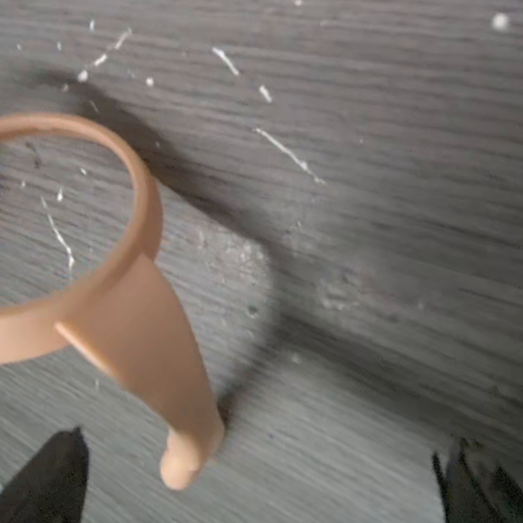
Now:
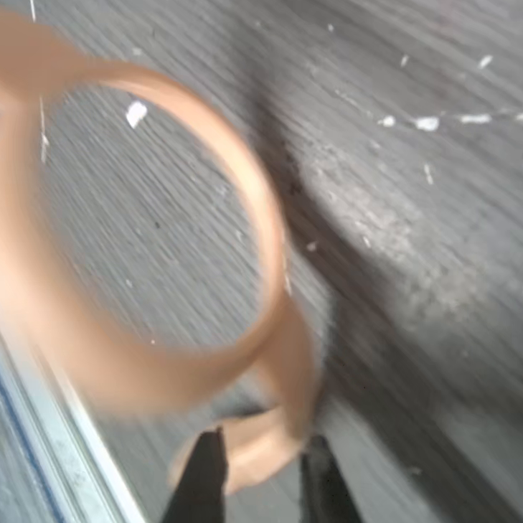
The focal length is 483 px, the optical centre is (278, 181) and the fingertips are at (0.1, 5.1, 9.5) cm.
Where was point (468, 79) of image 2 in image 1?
[89, 39]
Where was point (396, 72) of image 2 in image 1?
[58, 55]
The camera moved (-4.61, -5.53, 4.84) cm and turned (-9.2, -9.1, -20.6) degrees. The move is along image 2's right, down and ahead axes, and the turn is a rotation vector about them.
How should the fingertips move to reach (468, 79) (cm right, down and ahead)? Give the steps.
In image 1: (89, 39)
Lens distortion: small
With the camera's turn undone = (89, 39) rotated by (9.2, 9.1, 20.6) degrees = (238, -88)
Parallax in x = 238 - 468 = -230 px
Pixels from centre = 238 - 278 = -40 px
Depth = (focal length * move right - pixels from centre * move ahead) / parallax = (483 * (-4.61) - (-40) * 4.84) / (-230) = (-2226.63 - (-193.6)) / (-230) = -2033.03 / (-230) = 8.8 cm
Right of the camera = (x - centre x) * depth / focal length = (468 - 278) * 8.8 / 483 = 3.5 cm
Down from the camera = (y - centre y) * depth / focal length = (79 - 181) * 8.8 / 483 = -1.9 cm
Offset = (right, down, depth) - fingertips = (3.5, -1.9, 8.8) - (0.1, 5.1, 9.5) = (3.4, -7.0, -0.7) cm
Would the fingertips close on that exact spot? no
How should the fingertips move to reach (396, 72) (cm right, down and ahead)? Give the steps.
In image 1: (58, 55)
Lens distortion: small
With the camera's turn undone = (58, 55) rotated by (9.2, 9.1, 20.6) degrees = (204, -81)
Parallax in x = 204 - 396 = -192 px
Pixels from centre = 204 - 278 = -74 px
Depth = (focal length * move right - pixels from centre * move ahead) / parallax = (483 * (-4.61) - (-74) * 4.84) / (-192) = (-2226.63 - (-358.16)) / (-192) = -1868.47 / (-192) = 9.7 cm
Right of the camera ≈ 2.4 cm
Down from the camera ≈ -2.0 cm
Offset = (right, down, depth) - fingertips = (2.4, -2.0, 9.7) - (0.1, 5.1, 9.5) = (2.3, -7.1, 0.2) cm
Would the fingertips close on that exact spot? no
